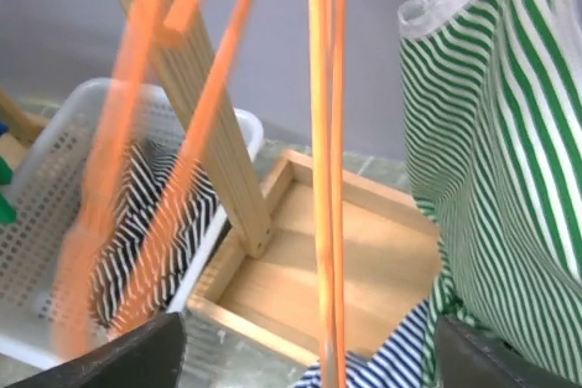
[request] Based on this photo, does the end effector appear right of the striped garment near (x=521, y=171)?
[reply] no
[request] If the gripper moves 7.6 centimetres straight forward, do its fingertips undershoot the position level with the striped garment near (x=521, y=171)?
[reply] yes
